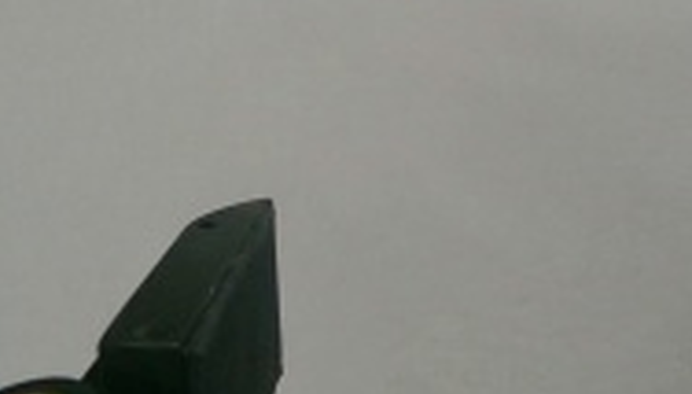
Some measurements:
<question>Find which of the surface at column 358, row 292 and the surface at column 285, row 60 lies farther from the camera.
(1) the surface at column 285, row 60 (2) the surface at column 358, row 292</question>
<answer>1</answer>
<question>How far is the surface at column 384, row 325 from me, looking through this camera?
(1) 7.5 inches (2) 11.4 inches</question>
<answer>1</answer>
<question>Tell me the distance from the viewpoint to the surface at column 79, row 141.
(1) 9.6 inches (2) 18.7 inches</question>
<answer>1</answer>
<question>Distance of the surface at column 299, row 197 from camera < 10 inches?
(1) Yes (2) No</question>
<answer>1</answer>
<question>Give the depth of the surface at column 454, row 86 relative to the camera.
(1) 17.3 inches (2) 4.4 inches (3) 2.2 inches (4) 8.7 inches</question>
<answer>4</answer>
